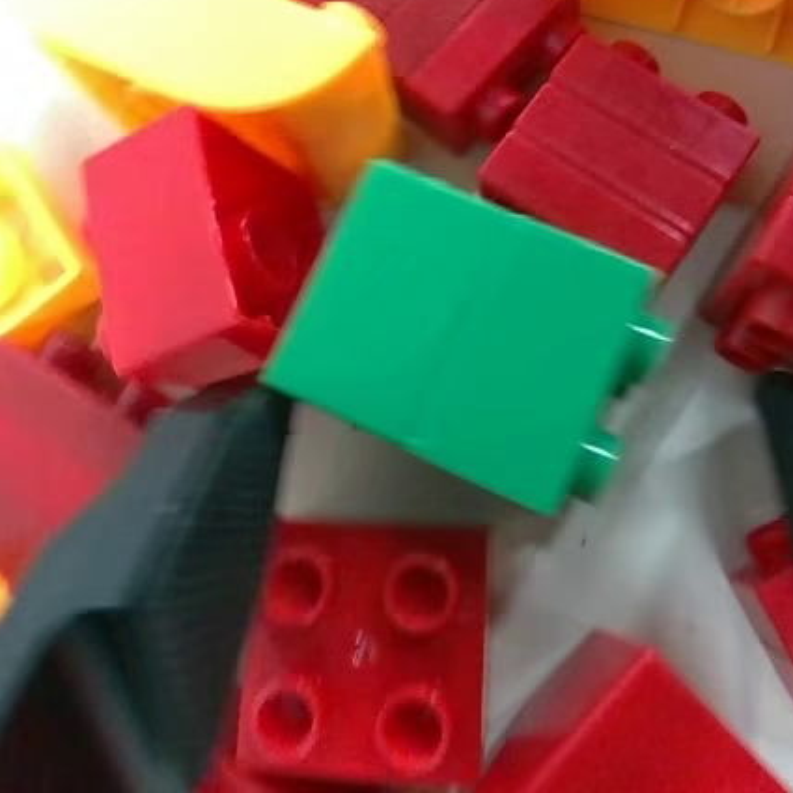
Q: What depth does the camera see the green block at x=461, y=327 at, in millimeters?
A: 84
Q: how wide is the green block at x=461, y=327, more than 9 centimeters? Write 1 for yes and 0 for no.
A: 0
